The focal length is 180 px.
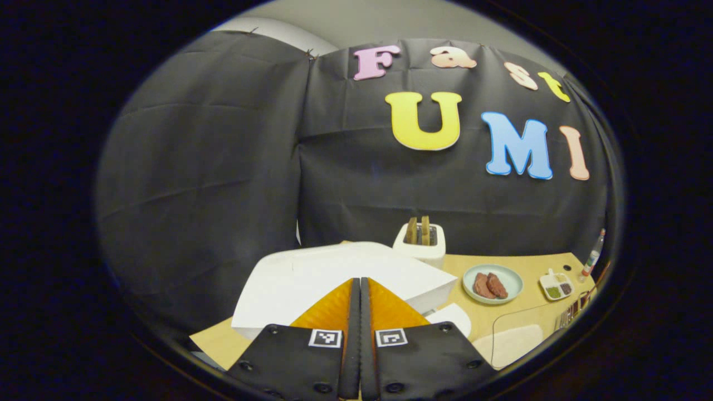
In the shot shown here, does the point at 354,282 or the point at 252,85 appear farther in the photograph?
the point at 252,85

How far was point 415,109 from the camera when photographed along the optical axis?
0.663 metres

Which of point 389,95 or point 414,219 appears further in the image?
point 389,95

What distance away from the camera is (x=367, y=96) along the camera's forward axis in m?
0.768

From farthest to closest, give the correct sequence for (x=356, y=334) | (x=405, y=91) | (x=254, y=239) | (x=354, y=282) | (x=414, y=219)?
(x=254, y=239) > (x=405, y=91) > (x=414, y=219) > (x=354, y=282) > (x=356, y=334)

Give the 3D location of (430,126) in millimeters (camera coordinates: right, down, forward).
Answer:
(320, -378, 659)

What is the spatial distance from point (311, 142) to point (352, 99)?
364 millimetres

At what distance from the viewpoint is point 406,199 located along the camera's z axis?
0.755 metres

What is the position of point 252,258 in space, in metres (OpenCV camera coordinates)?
(-0.537, 0.324, 0.768)

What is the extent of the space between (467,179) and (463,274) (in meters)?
0.422

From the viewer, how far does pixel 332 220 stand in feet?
3.087

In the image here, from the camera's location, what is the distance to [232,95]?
546mm

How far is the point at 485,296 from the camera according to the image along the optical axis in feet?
1.074

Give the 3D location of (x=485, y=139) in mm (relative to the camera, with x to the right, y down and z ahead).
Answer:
(537, -300, 553)

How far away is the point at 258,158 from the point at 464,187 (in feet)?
3.169

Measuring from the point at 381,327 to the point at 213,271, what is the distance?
881 millimetres

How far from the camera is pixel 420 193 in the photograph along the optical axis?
72.6 cm

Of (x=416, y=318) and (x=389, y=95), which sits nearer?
(x=416, y=318)

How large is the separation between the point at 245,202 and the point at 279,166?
298 mm

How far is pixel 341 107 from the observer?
841 mm

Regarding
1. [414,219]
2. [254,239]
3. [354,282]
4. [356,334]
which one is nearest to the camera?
[356,334]

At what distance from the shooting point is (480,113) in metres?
0.536

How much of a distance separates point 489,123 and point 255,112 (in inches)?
43.59
